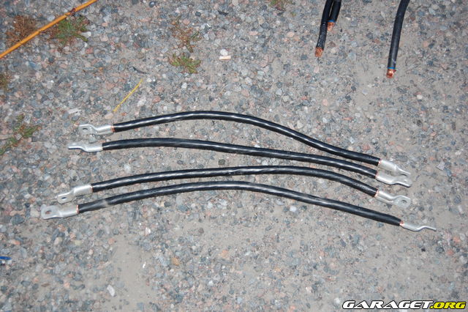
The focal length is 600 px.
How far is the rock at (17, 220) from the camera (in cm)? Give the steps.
Endpoints: (11, 219), (24, 219)
Real size ≈ 2.5 cm
Size in pixels = 24 - 11 = 13 px
Depth = focal length · real size / size in pixels = 600 · 2.5 / 13 = 115.4 cm
